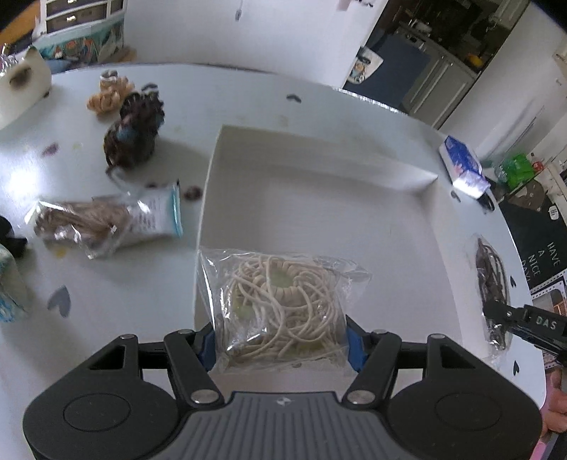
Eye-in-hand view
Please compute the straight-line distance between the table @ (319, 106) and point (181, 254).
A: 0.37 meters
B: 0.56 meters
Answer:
A: 0.37 meters
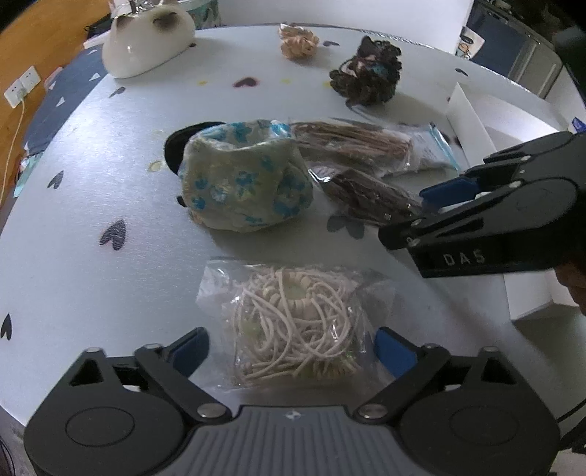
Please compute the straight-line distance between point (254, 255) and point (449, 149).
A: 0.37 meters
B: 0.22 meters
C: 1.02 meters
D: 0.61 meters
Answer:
B: 0.22 meters
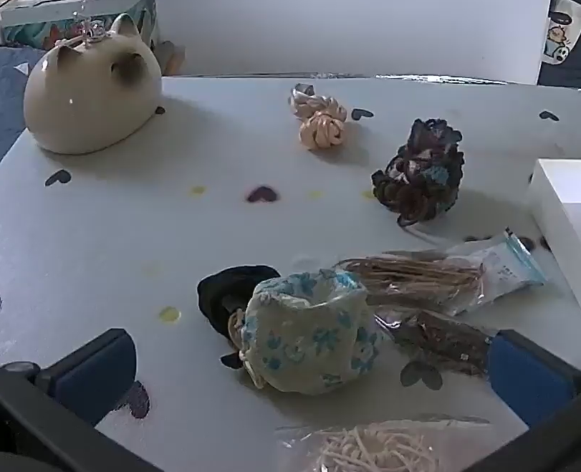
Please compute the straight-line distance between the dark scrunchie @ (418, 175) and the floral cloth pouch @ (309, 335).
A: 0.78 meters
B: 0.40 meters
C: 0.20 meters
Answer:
C: 0.20 meters
